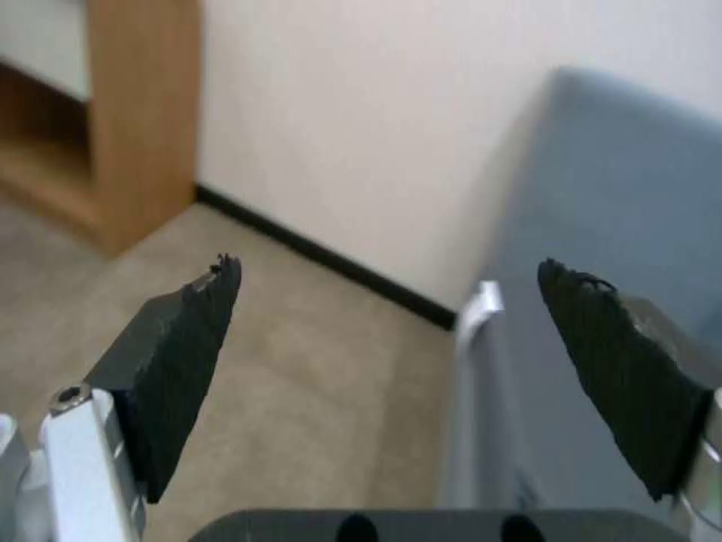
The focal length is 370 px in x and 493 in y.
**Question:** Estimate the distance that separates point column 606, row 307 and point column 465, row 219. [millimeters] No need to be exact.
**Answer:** roughly 887 millimeters

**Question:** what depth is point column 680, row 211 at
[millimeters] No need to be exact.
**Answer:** roughly 666 millimeters

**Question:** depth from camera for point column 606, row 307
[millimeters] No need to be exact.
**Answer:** roughly 93 millimeters

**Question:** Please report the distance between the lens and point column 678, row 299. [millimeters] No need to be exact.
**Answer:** roughly 698 millimeters

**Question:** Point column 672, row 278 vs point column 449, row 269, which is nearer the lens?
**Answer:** point column 672, row 278

